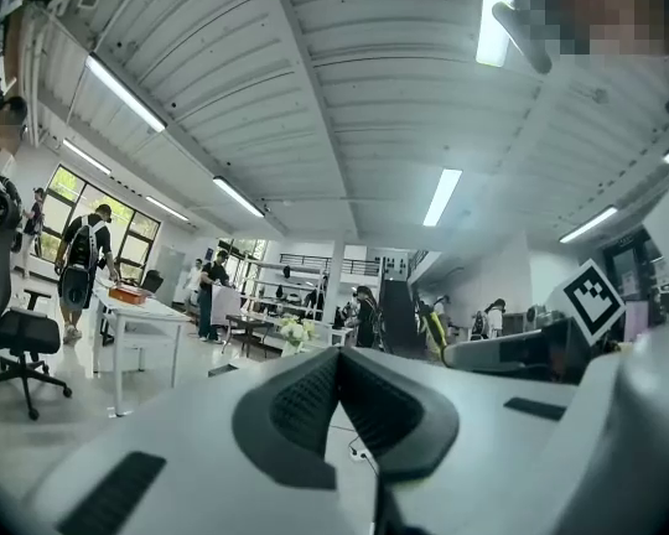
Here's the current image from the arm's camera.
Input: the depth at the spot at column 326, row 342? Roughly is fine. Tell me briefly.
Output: About 2.6 meters from the camera.
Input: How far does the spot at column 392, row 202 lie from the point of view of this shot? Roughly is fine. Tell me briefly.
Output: It's roughly 2.9 meters from the lens.
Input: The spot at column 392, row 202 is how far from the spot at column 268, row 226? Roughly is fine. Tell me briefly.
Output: approx 3.2 meters
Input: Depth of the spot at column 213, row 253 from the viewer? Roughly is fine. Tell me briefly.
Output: It's about 4.9 meters away.
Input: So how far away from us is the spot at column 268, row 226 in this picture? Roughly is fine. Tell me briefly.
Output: I'd say 4.6 meters.
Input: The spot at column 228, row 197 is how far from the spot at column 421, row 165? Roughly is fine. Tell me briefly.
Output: 3.6 meters or so.
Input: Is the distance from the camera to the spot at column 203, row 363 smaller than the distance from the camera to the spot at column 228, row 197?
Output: Yep.
